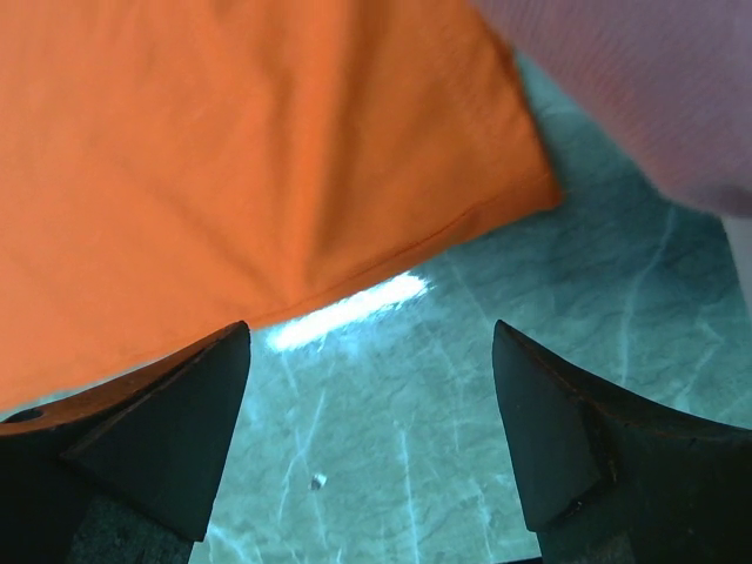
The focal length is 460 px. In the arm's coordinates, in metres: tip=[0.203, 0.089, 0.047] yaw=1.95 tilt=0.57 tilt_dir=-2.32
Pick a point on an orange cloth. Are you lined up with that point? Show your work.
Orange cloth: pixel (217, 163)
Going straight down, the gripper lands at: (399, 291)
Offset right in the image ≈ -0.074 m
Offset up in the image ≈ 0.048 m
Image right, in the arm's axes = (cos(yaw), sin(yaw)) = (cos(1.95), sin(1.95)) = (-0.370, 0.929)
Image up, in the arm's axes = (-sin(yaw), cos(yaw)) = (-0.929, -0.370)
Move = offset right × image right + offset up × image up = -0.074 × (-0.370, 0.929) + 0.048 × (-0.929, -0.370) = (-0.017, -0.087) m
Target = tip + move = (0.203, 0.089) + (-0.017, -0.087) = (0.186, 0.002) m
Distance to move = √((-0.017)² + (-0.087)²) = 0.089 m
Lined up (within 0.02 m)? 0.089 ≥ 0.02, so no
